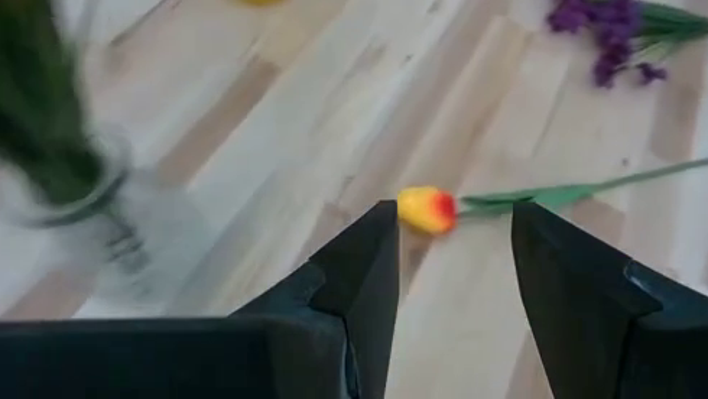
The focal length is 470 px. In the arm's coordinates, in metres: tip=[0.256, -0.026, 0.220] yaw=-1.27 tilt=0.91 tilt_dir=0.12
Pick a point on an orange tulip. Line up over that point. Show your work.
Orange tulip: at (426, 208)
Where the gripper would land: (352, 352)
Error right in the image ≈ 0.043 m
Error up in the image ≈ 0.092 m
Image right, in the arm's axes = (cos(yaw), sin(yaw)) = (cos(-1.27), sin(-1.27)) = (0.296, -0.955)
Image up, in the arm's axes = (-sin(yaw), cos(yaw)) = (0.955, 0.296)
Move = error right * image right + error up * image up = 0.043 * (0.296, -0.955) + 0.092 * (0.955, 0.296) = (0.101, -0.014) m
New position = tip + move = (0.256, -0.026) + (0.101, -0.014) = (0.357, -0.040) m
Length of the move = sqrt(0.101^2 + (-0.014)^2) = 0.102 m
Lined up before the move (within 0.02 m)? 0.102 >= 0.02, so no
